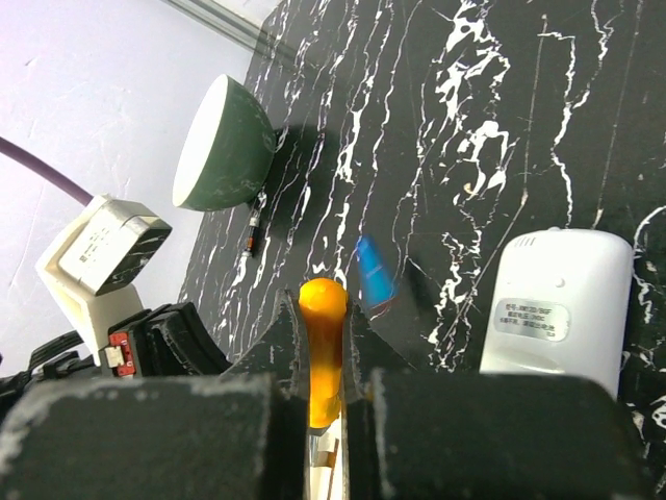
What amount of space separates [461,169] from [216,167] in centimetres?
26.8

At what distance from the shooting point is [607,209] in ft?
0.487

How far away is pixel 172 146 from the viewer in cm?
65.6

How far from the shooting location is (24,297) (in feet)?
1.860

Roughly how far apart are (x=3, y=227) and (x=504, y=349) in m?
0.661

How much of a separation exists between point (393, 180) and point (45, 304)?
56.8cm

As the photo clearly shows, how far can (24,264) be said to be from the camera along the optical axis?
0.566m

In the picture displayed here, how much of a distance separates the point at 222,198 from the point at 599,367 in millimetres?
389

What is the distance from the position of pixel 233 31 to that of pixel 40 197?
0.401 meters

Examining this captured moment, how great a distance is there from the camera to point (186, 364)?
19.9cm

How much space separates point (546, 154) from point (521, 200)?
0.022 meters

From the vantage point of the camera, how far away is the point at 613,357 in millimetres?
127

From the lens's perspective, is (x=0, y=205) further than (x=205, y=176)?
Yes

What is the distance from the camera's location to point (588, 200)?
0.155m

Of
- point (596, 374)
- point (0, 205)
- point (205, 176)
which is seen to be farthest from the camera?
point (0, 205)

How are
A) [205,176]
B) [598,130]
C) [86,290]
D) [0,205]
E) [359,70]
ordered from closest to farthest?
1. [598,130]
2. [86,290]
3. [359,70]
4. [205,176]
5. [0,205]

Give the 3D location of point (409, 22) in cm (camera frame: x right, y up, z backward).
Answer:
(5.4, 17.1, -29.9)

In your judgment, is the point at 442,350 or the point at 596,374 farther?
the point at 442,350

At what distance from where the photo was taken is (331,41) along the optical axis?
0.412 m

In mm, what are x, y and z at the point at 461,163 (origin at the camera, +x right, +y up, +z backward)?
(66, 49, -216)

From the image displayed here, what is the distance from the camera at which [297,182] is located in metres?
0.383

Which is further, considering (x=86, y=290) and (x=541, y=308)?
(x=86, y=290)

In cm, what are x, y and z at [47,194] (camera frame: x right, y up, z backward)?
(-41.4, 8.6, -57.6)
